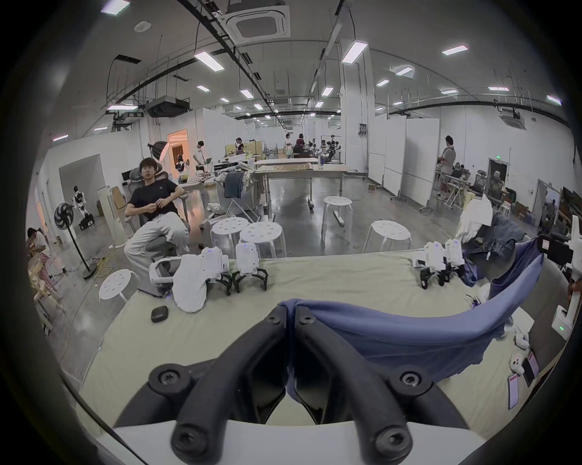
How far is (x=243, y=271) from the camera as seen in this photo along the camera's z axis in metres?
0.675

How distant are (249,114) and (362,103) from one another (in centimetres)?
435.7

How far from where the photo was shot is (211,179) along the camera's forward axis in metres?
2.005

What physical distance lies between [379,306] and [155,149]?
7378mm

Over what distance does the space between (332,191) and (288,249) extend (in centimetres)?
260.4

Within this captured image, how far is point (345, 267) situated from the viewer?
799 millimetres

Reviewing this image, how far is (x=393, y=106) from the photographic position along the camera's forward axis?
5022 mm

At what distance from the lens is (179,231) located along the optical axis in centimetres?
116.7

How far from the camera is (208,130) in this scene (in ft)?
17.051

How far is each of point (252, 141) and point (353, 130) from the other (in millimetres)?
3892

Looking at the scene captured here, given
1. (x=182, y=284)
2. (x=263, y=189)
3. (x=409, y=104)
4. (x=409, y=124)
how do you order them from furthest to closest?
(x=409, y=104) > (x=409, y=124) > (x=263, y=189) > (x=182, y=284)

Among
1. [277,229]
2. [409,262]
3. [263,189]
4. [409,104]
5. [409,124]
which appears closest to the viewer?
[409,262]

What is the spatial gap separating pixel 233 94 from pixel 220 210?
593.1cm

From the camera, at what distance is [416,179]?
2.792m

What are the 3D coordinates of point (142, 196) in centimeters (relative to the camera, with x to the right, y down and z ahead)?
(-148.8, -35.9, 126.7)

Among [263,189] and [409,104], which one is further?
[409,104]

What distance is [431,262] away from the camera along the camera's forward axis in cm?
60.8

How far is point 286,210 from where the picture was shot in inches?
114.38

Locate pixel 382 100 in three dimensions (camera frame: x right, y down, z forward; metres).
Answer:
(3.686, -5.378, 4.977)

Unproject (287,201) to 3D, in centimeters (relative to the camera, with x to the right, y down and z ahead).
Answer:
(-7.4, -61.0, 333.8)

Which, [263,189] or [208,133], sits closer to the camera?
[263,189]

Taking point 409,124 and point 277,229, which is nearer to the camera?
point 277,229

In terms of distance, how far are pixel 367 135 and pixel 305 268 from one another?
5.606 meters
